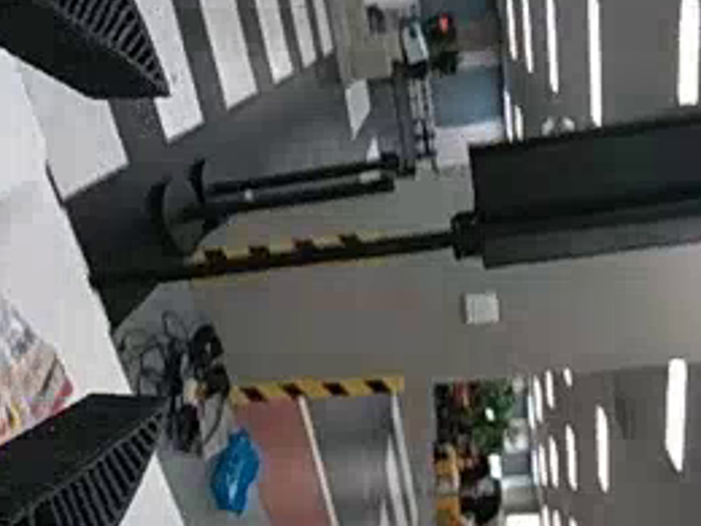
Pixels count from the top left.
[request] How far is the surface at x=591, y=252 from me, looking through this camera?
[reply] 4.9 feet
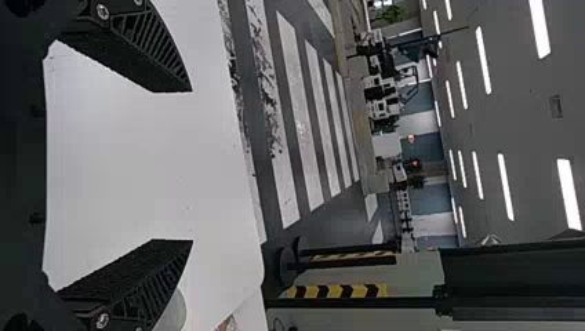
[request] How far is the surface at x=476, y=137 from me, looking through this camera?
[reply] 23.7 feet
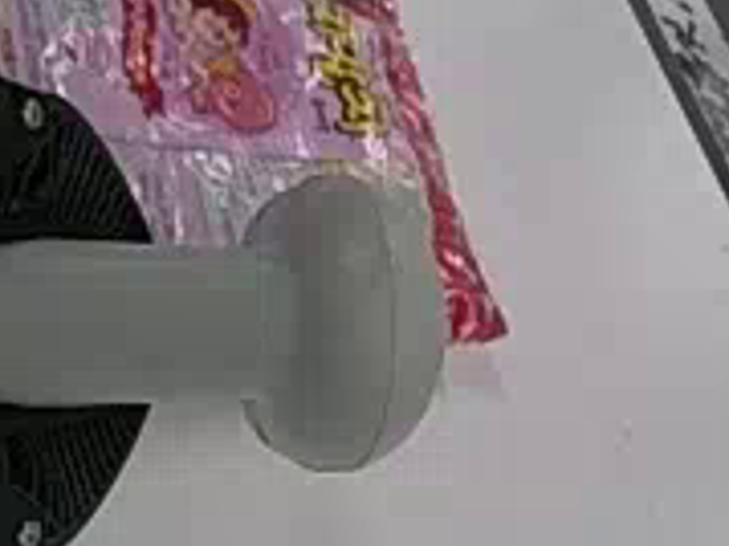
[request] How far is the surface at x=429, y=136 from me, looking through this camera?
[reply] 1.2 feet
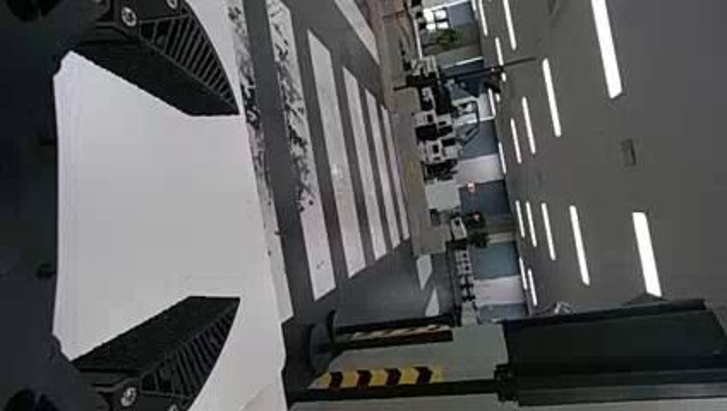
[request] How far is the surface at x=475, y=309 from me, looking through this camera?
[reply] 40.9 feet
